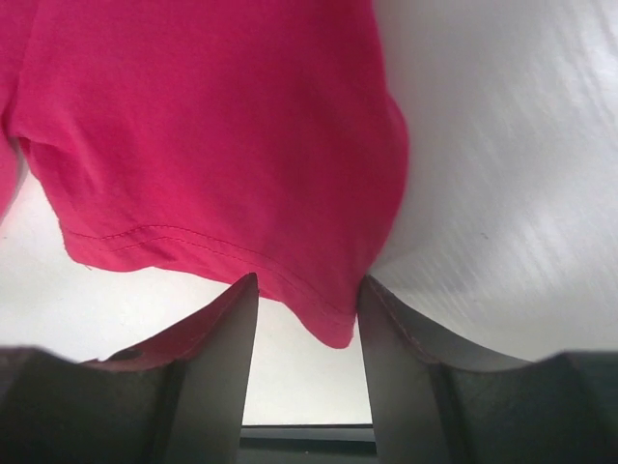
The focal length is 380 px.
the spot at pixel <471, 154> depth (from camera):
0.102 metres.
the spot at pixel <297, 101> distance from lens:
0.107 metres.
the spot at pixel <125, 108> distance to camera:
0.130 metres.
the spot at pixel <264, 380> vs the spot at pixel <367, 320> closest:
The spot at pixel <367, 320>.
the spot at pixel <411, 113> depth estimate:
0.100 metres.
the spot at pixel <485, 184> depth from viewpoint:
0.106 metres.
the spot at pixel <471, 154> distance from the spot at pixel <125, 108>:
0.114 metres.
